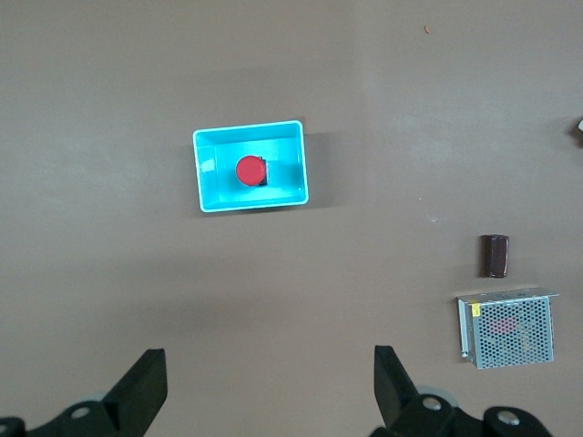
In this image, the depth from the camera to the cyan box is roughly 49.8 cm.
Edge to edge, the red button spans 4.1 cm.
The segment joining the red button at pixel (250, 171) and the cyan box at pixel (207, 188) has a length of 8.0 cm.
